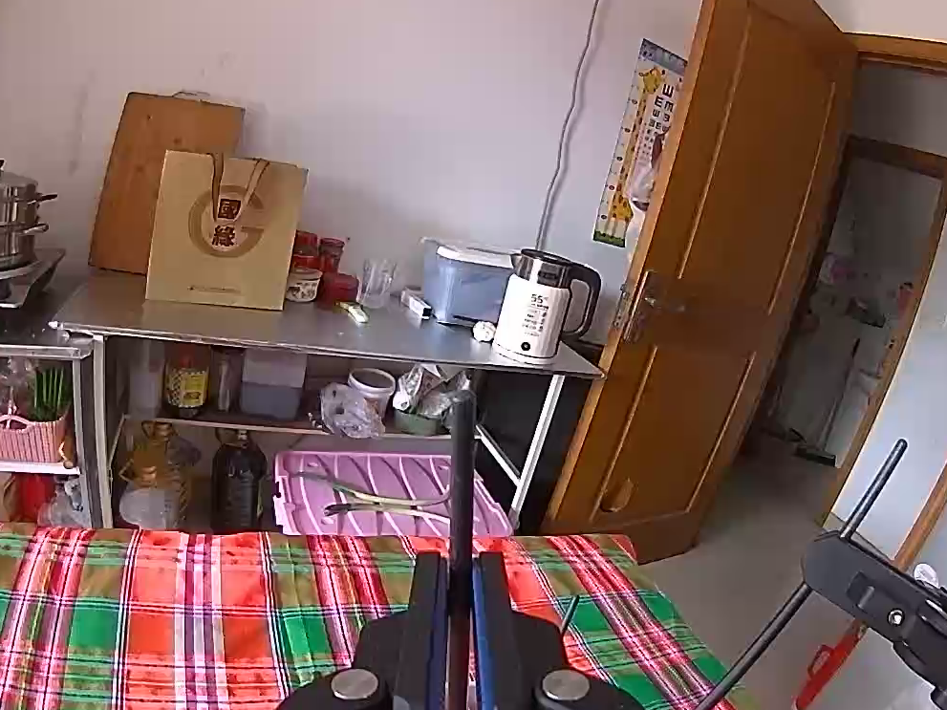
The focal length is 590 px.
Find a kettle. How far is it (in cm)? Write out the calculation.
Pixel: (530, 323)
Edge pixels: (533, 362), (562, 257)
Span in pixels = √((562 - 533)² + (362 - 257)²) = 109 px
Physical span ≈ 24.1 cm
Distance = focal length · physical span / span in pixels = 590 · 24.1 / 109 = 130.4 cm
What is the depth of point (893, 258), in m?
2.76
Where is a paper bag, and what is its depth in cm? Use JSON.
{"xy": [228, 215], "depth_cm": 109.4}
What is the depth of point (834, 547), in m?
0.16
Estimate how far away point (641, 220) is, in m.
1.44
